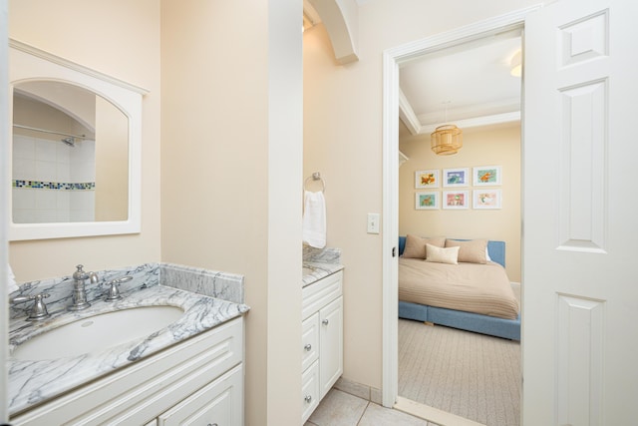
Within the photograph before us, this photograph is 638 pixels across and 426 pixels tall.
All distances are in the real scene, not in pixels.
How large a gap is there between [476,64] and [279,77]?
101 inches

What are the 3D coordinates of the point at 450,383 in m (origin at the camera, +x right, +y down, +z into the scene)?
(0.97, 1.26, 1.80)

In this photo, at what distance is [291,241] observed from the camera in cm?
104

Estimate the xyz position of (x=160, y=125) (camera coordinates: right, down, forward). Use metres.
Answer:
(-0.81, -0.45, 1.25)

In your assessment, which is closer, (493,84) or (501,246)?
(493,84)

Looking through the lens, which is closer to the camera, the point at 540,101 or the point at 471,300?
the point at 540,101

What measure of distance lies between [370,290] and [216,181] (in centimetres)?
118

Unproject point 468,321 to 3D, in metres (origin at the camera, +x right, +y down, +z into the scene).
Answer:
(1.56, 1.14, 2.55)

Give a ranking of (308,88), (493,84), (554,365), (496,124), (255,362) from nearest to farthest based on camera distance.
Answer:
(255,362)
(554,365)
(308,88)
(493,84)
(496,124)

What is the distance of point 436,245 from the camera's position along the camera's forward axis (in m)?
4.21

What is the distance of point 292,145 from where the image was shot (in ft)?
3.41

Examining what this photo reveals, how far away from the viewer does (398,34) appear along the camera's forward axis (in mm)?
1557

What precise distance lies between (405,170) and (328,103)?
3495mm

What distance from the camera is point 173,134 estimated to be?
1.20m

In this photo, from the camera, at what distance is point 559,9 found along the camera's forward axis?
1.10 m

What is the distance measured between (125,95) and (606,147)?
2123mm

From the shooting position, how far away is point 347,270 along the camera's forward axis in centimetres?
171

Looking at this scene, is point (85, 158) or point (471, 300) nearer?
point (85, 158)

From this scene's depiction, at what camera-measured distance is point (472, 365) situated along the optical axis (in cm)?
203

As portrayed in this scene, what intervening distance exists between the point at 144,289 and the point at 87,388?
2.29 ft

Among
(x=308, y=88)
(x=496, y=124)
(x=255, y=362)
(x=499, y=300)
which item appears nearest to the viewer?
(x=255, y=362)

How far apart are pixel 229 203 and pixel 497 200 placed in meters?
4.59

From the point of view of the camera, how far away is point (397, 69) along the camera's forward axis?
1584mm
